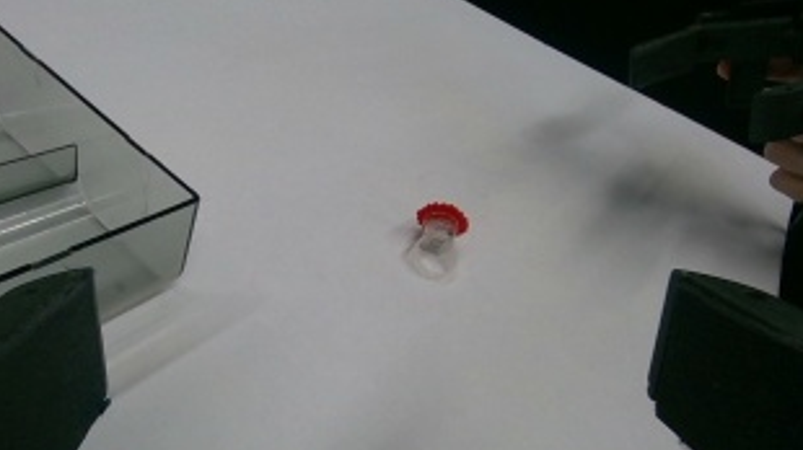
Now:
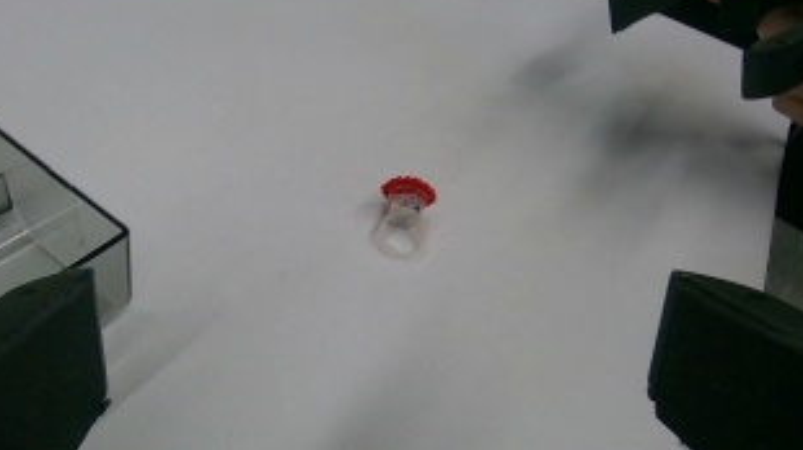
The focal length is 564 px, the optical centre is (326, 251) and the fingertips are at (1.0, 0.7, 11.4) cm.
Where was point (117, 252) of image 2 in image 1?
[181, 217]
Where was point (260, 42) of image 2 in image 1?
[309, 77]
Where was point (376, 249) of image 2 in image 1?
[409, 267]
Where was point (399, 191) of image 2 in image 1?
[434, 217]
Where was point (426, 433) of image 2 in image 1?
[451, 440]
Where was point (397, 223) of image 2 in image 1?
[429, 247]
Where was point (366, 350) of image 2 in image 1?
[397, 356]
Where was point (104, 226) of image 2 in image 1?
[174, 191]
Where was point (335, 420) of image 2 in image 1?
[365, 417]
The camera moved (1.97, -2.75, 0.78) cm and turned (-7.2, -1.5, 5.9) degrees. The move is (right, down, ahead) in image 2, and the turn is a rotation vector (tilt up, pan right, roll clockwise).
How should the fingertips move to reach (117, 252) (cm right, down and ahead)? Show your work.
In image 1: (181, 217)
Lens distortion: small
Without the rotation = (181, 217) rotated by (7.2, 1.5, -5.9) degrees = (188, 160)
Shift in y = 160 - 252 = -92 px
Pixels from centre = 160 - 251 = -91 px
Depth = (focal length · move down - pixels from centre · move ahead) / shift = (564 · (-2.75) - (-91) · 0.78) / (-92) = (-1551 - (-70.98)) / (-92) = -1480.02 / (-92) = 16.1 cm
Right of the camera = (x - centre x) · depth / focal length = (117 - 326) · 16.1 / 564 = -6.0 cm
Down from the camera = (y - centre y) · depth / focal length = (252 - 251) · 16.1 / 564 = 0.0 cm
Offset = (right, down, depth) - fingertips = (-6.0, 0.0, 16.1) - (1.0, 0.7, 11.4) = (-7.0, -0.7, 4.7) cm
Between the fingers? no
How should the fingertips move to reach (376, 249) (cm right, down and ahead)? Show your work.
In image 1: (409, 267)
Lens distortion: small
Without the rotation = (409, 267) rotated by (7.2, 1.5, -5.9) degrees = (422, 186)
Shift in y = 186 - 249 = -63 px
Pixels from centre = 186 - 251 = -65 px
Depth = (focal length · move down - pixels from centre · move ahead) / shift = (564 · (-2.75) - (-65) · 0.78) / (-63) = (-1551 - (-50.7)) / (-63) = -1500.3 / (-63) = 23.8 cm
Right of the camera = (x - centre x) · depth / focal length = (376 - 326) · 23.8 / 564 = 2.1 cm
Down from the camera = (y - centre y) · depth / focal length = (249 - 251) · 23.8 / 564 = -0.1 cm
Offset = (right, down, depth) - fingertips = (2.1, -0.1, 23.8) - (1.0, 0.7, 11.4) = (1.1, -0.8, 12.4) cm
Between the fingers? no
